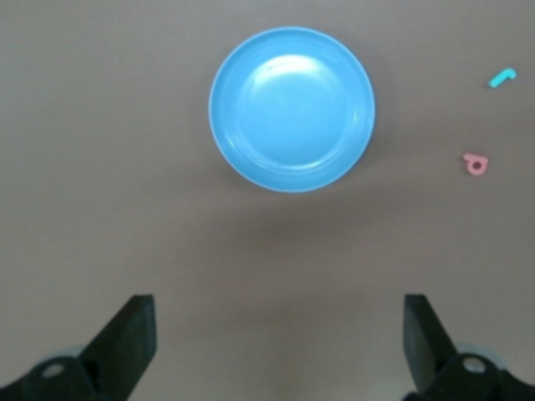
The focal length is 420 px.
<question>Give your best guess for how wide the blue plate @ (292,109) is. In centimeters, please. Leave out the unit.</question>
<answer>19.9</answer>
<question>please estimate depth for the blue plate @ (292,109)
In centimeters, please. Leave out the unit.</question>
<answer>52.2</answer>
